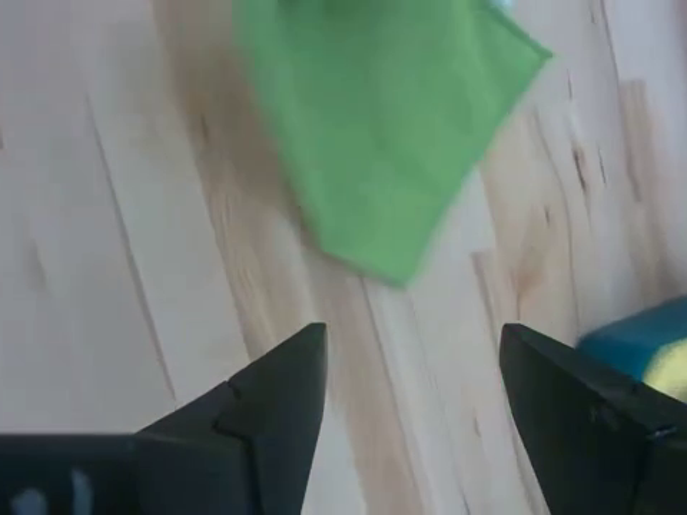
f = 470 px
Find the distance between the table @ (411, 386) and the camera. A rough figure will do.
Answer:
Somewhere near 30 cm.
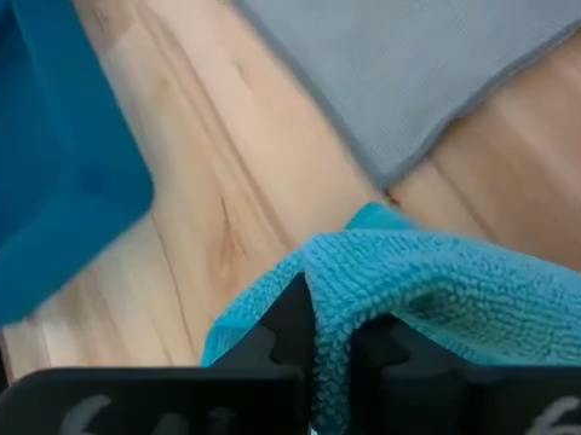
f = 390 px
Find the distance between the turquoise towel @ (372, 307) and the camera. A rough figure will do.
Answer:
Somewhere near 8 cm.
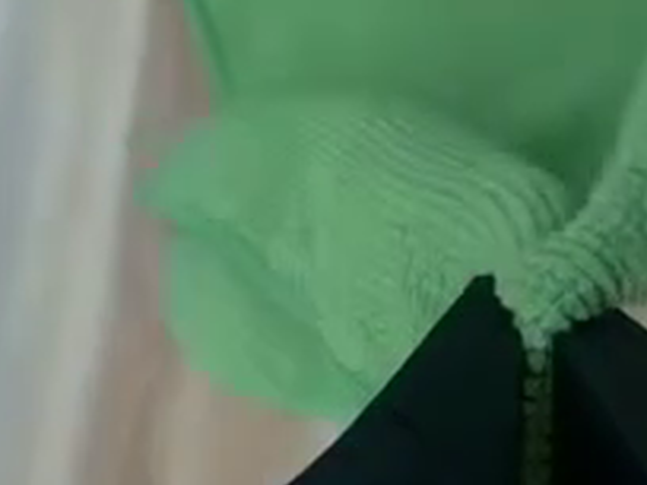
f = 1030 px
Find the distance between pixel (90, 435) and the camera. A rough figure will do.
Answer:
Somewhere near 32 cm.
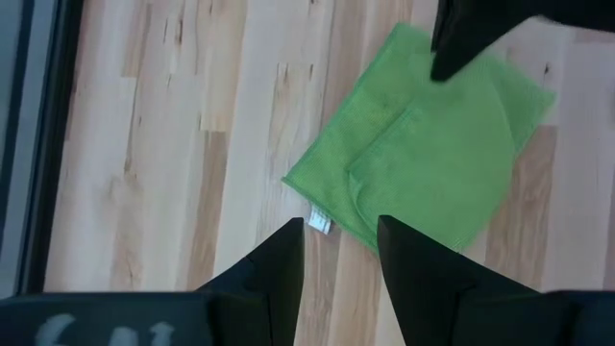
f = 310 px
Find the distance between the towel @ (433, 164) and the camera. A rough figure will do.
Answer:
Somewhere near 29 cm.
